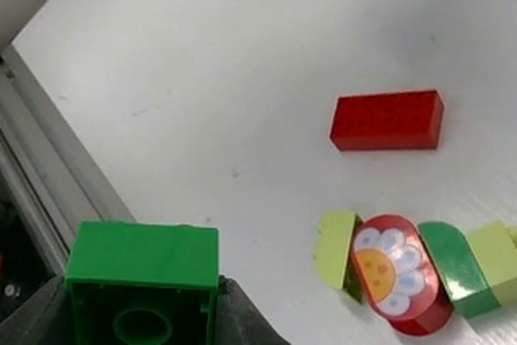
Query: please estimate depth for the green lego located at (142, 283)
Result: The camera is 131 millimeters from the green lego located at (142, 283).
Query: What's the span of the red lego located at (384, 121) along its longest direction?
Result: It's 65 millimeters long.
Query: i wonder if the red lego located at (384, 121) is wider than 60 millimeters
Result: no
